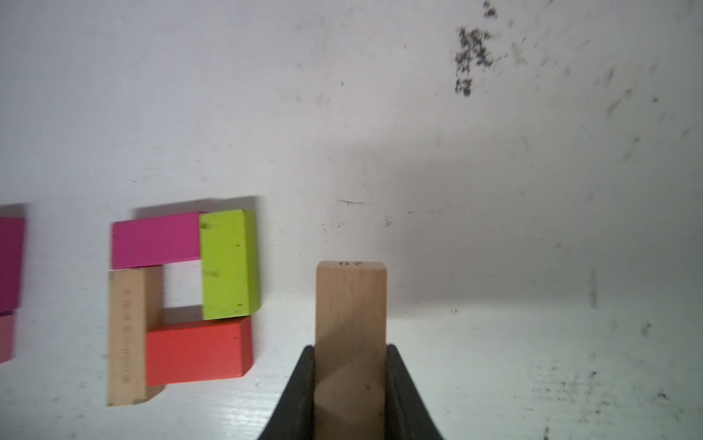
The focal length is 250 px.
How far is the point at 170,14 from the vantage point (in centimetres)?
19.2

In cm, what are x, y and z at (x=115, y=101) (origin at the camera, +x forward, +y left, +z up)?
(18.7, 17.7, 8.2)

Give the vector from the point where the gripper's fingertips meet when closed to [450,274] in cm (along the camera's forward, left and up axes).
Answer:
(5.9, -6.2, 1.8)

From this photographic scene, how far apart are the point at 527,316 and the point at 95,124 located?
325 millimetres

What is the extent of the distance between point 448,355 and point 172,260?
18.0cm

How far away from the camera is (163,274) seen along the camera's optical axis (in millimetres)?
169

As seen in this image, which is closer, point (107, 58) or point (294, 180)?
point (294, 180)

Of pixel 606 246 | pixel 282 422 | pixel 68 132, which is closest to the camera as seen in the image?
pixel 282 422

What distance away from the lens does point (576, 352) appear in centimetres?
14.6

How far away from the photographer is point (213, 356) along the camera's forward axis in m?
0.15

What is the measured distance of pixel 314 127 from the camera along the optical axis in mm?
173

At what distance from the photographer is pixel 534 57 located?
0.17 m

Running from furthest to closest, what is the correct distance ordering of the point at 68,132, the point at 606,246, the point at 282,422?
the point at 68,132 → the point at 606,246 → the point at 282,422

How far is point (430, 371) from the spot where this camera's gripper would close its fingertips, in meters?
0.08

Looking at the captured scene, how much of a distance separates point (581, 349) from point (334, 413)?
15.7cm

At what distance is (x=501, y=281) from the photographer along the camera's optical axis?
152 millimetres

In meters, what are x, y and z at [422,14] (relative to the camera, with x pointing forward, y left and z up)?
(0.177, -0.052, 0.136)

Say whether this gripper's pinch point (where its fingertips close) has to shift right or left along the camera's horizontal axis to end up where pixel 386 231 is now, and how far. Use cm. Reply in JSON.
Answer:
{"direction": "right", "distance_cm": 2.3}

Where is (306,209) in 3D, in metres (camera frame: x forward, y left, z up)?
(0.166, 0.029, 0.005)

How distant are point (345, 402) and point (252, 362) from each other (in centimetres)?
10.2

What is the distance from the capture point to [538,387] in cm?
14.5

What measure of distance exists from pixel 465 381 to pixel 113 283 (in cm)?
22.7

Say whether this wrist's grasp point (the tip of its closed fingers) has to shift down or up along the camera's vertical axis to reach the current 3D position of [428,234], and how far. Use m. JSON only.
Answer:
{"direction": "up", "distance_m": 0.040}

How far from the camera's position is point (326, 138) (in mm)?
171

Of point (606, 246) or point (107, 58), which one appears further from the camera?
point (107, 58)

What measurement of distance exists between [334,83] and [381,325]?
15.5cm

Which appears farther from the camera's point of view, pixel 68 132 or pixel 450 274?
pixel 68 132
